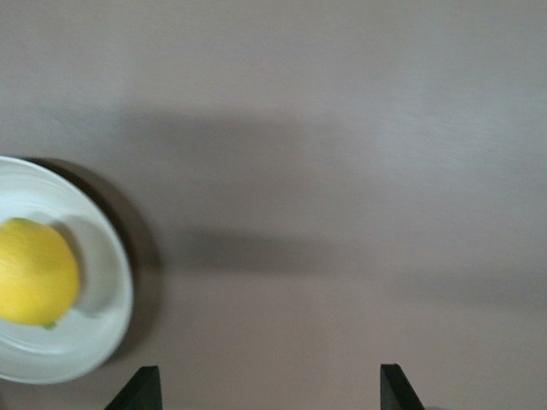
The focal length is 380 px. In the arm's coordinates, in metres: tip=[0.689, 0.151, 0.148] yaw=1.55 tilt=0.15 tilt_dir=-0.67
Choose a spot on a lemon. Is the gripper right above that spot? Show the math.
Lemon: at (27, 273)
Spot straight below the gripper: (298, 261)
Offset right in the image ≈ -0.192 m
Offset up in the image ≈ 0.007 m (measured in the arm's xy plane; from this camera angle, the point appears below the landing spot)
Image right, in the arm's axes = (cos(yaw), sin(yaw)) = (cos(1.55), sin(1.55)) = (0.021, 1.000)
Image up, in the arm's axes = (-sin(yaw), cos(yaw)) = (-1.000, 0.021)
Move = offset right × image right + offset up × image up = -0.192 × (0.021, 1.000) + 0.007 × (-1.000, 0.021) = (-0.011, -0.192) m
New position = tip + move = (0.689, 0.151) + (-0.011, -0.192) = (0.678, -0.041) m
Length of the move = √((-0.011)² + (-0.192)²) = 0.192 m
Lined up (within 0.02 m)? 0.192 ≥ 0.02, so no
